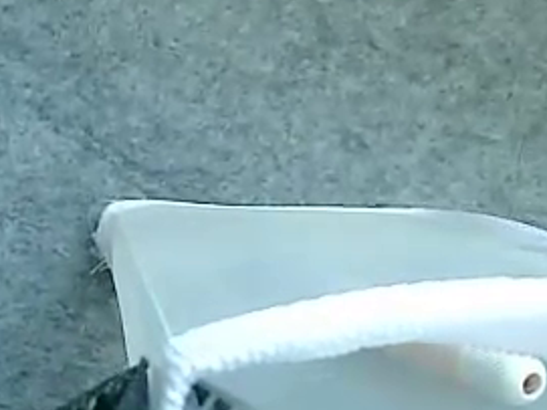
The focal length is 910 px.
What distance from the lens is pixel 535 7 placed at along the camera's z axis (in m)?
0.361

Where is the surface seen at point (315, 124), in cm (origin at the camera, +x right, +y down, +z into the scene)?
(1.5, -2.9, 33.5)

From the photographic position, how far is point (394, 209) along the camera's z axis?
1.085 ft

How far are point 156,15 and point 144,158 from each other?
0.056m

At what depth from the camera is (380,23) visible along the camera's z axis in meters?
0.351

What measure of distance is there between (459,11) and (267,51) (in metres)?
0.075

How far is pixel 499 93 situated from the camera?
1.143ft

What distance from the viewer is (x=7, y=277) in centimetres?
30.2

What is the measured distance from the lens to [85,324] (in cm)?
30.1

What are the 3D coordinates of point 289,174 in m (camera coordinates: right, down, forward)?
(0.006, -0.011, 0.328)

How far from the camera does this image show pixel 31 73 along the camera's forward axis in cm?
32.6

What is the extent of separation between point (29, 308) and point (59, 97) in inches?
3.05

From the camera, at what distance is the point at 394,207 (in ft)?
1.086

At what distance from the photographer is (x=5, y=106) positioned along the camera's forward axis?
0.321 m

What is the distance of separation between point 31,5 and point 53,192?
0.073 metres

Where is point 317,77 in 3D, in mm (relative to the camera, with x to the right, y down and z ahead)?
(16, -46, 341)
